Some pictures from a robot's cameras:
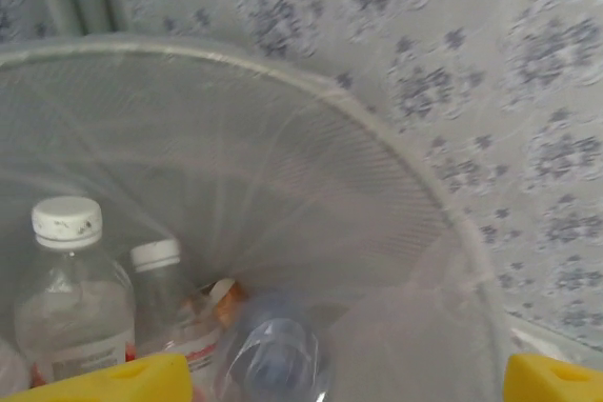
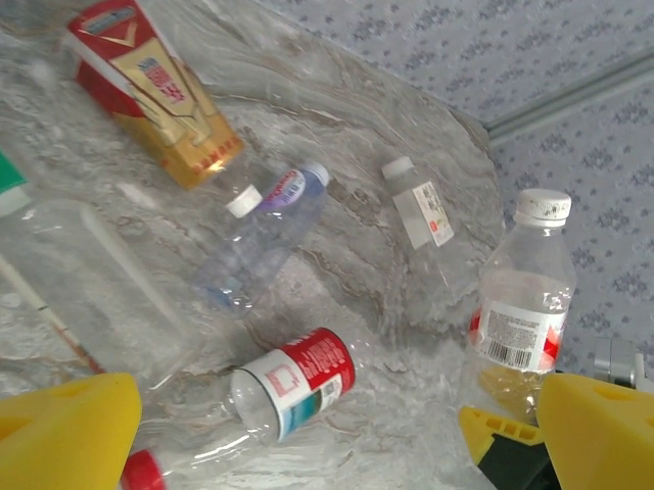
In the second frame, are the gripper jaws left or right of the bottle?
Left.
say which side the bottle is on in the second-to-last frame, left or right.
Left.
